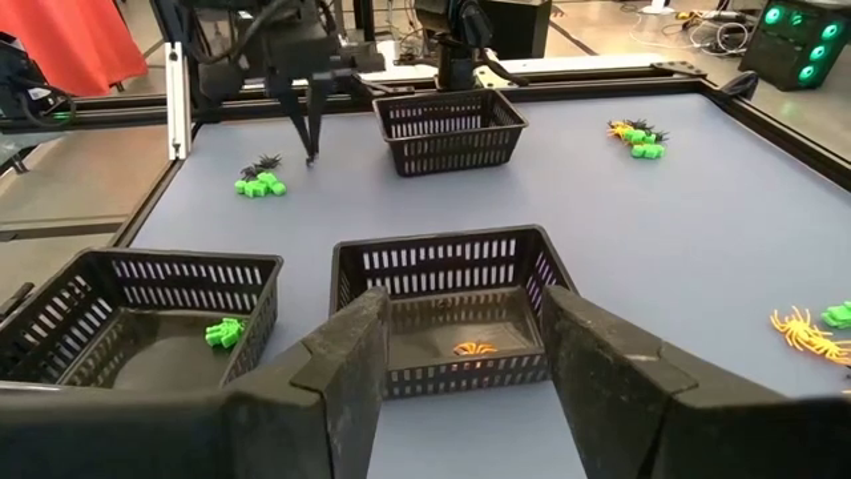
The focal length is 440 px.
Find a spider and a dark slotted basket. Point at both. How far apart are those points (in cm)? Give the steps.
Spider: at (795, 326), depth ≈ 30.7 cm
Dark slotted basket: at (466, 278), depth ≈ 33.6 cm
Difference in the image plane ≈ 23.5 cm
Depth difference = 33.6 − 30.7 = 2.9 cm
Distance = √(difference in the image plane² + depth difference²) = √(23.5² + 2.9²) = 23.7 cm
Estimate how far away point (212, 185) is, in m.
0.48
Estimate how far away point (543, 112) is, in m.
0.60
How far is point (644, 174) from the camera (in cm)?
47.4
